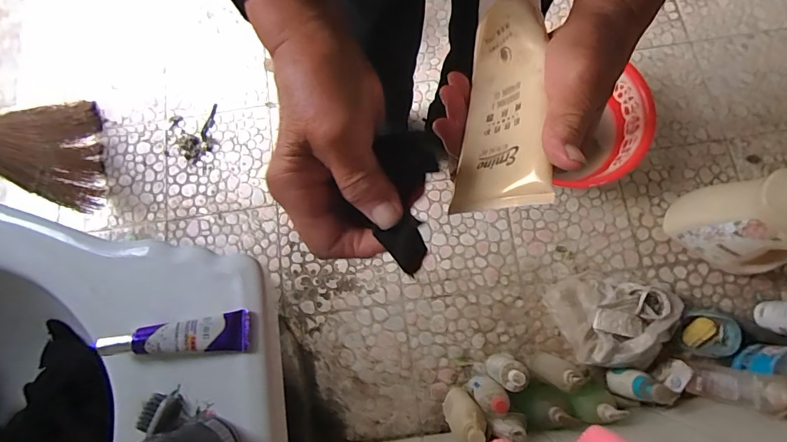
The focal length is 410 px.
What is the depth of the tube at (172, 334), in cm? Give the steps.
Endpoints: (96, 341), (250, 331)
Actual span ≈ 10.5 cm
Span in pixels = √((250 - 96)² + (341 - 331)²) = 154 px
Depth = focal length × actual span / span in pixels = 410 × 10.5 / 154 = 28.0 cm
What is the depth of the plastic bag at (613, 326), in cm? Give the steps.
Endpoints: (544, 295), (678, 325)
Actual span ≈ 31.3 cm
Span in pixels = √((678 - 544)² + (325 - 295)²) = 137 px
Depth = focal length × actual span / span in pixels = 410 × 31.3 / 137 = 93.7 cm
